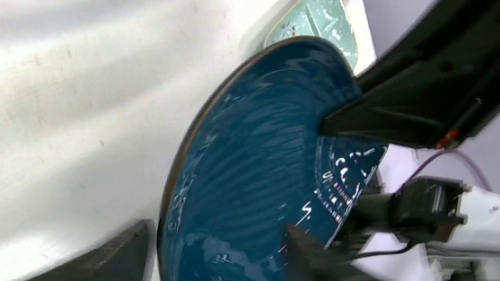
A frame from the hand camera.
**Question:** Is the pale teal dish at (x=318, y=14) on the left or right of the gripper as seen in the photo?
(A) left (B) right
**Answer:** (B)

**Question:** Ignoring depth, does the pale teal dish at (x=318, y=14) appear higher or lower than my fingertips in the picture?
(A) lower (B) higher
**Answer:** (B)

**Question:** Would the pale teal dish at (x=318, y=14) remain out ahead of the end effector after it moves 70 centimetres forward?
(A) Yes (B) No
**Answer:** (B)

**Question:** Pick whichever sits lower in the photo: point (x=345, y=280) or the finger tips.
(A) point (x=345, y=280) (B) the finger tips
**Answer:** (A)

